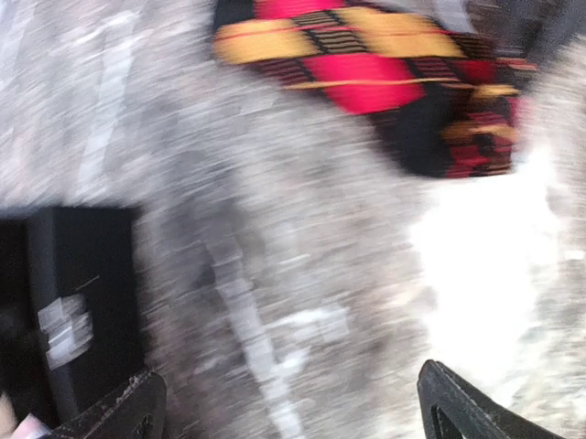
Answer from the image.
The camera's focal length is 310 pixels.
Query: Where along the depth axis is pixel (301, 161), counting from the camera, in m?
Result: ~0.160 m
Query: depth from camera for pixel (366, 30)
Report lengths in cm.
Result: ~14.6 cm
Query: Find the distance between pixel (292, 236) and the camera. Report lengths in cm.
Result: ~16.2 cm
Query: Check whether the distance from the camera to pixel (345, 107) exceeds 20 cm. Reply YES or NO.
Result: NO
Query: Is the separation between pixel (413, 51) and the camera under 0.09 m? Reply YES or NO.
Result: NO
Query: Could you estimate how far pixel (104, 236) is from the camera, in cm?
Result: ~15.5 cm
